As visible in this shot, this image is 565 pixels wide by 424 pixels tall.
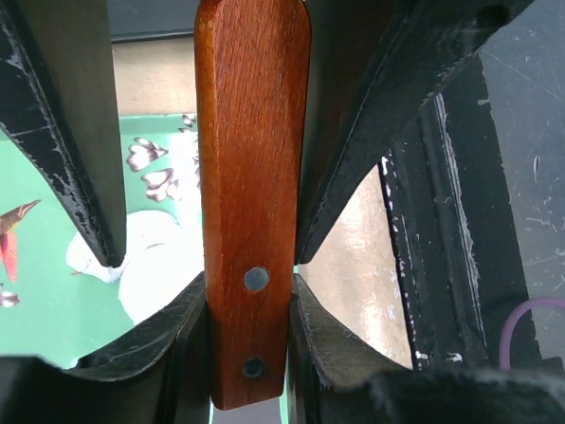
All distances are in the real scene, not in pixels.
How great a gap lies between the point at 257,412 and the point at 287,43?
1.017 ft

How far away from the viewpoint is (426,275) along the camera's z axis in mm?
356

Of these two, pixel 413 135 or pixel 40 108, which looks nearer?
pixel 40 108

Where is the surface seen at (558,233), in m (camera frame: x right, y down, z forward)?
(0.249, 0.020, 0.369)

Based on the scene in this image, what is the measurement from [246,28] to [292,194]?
0.040m

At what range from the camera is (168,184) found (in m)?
0.344

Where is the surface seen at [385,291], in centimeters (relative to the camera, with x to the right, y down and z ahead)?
(8.9, 6.9, 35.4)

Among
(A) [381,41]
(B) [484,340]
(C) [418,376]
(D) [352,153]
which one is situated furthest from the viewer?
(B) [484,340]

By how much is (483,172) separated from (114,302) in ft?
1.115

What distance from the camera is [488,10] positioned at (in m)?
0.064

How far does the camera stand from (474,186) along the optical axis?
368 mm

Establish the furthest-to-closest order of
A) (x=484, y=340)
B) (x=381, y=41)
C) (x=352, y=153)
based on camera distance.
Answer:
(x=484, y=340) > (x=352, y=153) > (x=381, y=41)

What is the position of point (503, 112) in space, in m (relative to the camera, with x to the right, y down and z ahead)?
(0.205, -0.092, 0.380)

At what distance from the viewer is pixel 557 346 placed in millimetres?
356

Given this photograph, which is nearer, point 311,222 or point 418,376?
point 418,376

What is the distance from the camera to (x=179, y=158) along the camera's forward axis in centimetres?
34.8

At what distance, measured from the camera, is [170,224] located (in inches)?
13.19

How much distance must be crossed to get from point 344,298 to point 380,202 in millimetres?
90

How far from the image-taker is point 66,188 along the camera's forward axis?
86mm

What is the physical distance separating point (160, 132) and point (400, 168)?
8.41 inches

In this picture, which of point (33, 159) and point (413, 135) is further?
point (413, 135)

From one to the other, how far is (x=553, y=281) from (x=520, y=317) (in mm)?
45

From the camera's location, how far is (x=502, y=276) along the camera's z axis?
0.359 m
